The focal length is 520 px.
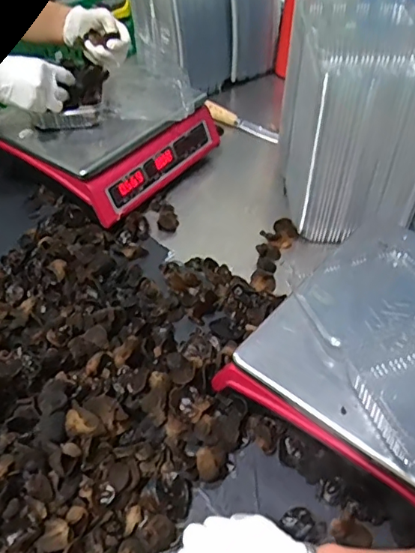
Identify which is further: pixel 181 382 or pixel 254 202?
pixel 254 202

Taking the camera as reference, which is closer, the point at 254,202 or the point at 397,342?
the point at 397,342

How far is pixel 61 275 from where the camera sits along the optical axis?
683 mm

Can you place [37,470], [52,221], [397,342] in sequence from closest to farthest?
[37,470] < [397,342] < [52,221]

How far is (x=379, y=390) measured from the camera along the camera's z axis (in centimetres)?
48.1

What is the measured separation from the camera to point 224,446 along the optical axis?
0.539 meters

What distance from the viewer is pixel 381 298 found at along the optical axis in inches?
22.11

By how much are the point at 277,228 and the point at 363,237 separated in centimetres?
17.4

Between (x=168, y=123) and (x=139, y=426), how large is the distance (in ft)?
1.674

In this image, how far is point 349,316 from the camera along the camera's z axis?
1.775ft

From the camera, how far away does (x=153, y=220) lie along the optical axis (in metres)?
0.815

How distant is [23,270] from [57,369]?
0.681 ft

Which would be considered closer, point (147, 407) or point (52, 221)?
point (147, 407)

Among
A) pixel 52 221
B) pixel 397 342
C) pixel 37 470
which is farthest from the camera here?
pixel 52 221

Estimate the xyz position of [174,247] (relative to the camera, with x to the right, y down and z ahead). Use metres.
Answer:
(-0.050, -0.044, 0.796)

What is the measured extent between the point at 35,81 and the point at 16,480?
21.06 inches

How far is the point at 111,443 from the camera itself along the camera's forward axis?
51.5 cm

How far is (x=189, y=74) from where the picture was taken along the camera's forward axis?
1082 mm

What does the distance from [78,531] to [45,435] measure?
3.56 inches

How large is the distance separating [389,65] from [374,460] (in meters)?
0.516

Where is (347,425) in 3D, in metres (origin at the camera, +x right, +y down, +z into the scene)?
(0.127, 0.135, 0.461)

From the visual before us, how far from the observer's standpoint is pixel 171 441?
53.2 centimetres

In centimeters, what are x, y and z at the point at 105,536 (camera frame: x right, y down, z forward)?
(-9.4, 24.0, 46.9)
